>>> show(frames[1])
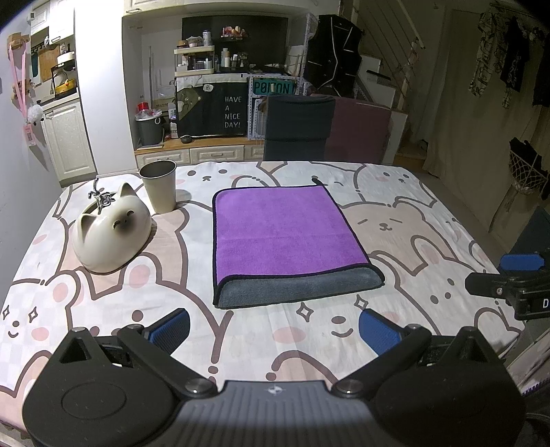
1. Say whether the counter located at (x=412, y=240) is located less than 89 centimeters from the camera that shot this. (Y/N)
Y.
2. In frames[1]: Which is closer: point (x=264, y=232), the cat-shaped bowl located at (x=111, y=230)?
The cat-shaped bowl located at (x=111, y=230).
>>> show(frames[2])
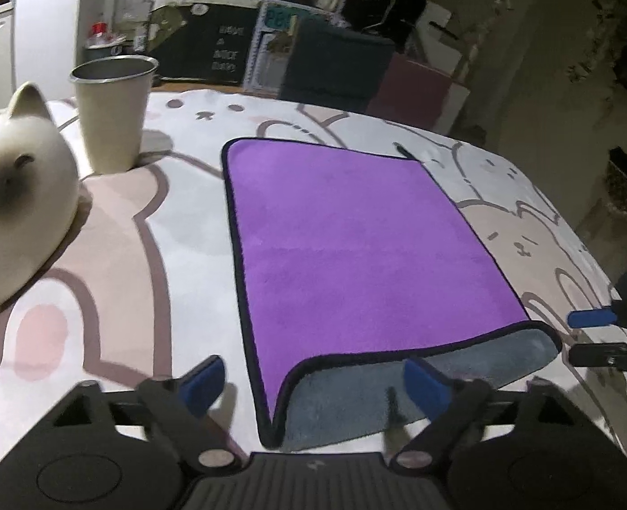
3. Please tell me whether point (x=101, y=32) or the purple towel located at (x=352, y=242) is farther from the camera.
Point (x=101, y=32).
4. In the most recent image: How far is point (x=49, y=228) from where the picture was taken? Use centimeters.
Approximately 19.0 centimeters.
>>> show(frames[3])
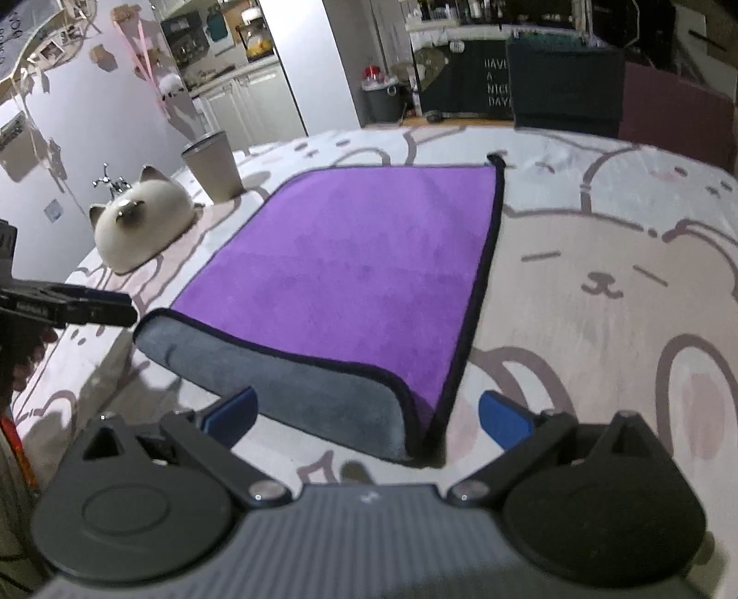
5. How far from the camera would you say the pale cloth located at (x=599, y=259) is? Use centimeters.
Approximately 23.8 centimeters.
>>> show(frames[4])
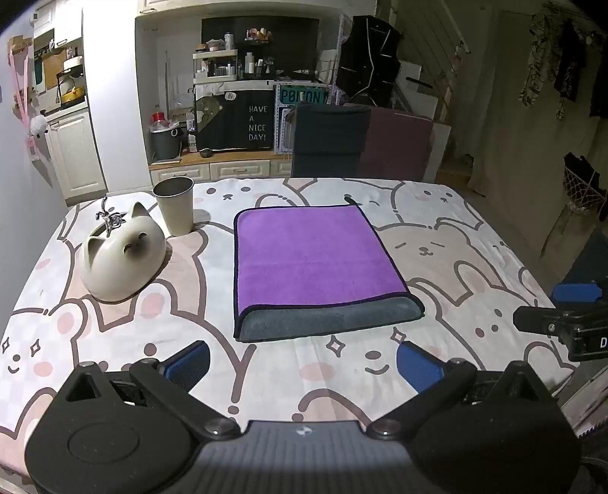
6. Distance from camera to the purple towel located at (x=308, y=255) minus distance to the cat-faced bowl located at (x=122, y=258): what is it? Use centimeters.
Approximately 14.5 centimeters.
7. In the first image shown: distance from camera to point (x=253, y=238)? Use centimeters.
Approximately 50.6 centimeters.
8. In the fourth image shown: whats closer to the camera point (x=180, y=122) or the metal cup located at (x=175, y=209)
The metal cup located at (x=175, y=209).
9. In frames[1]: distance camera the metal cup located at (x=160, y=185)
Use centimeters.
Approximately 48.8 centimeters.
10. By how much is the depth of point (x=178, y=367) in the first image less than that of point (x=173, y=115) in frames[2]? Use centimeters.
32.3 centimeters.
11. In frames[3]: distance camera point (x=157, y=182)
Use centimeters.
Approximately 41.4 centimeters.
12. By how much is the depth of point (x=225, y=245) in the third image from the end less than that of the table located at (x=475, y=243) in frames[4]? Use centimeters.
36.2 centimeters.
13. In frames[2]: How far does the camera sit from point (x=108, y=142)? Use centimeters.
Approximately 25.7 centimeters.
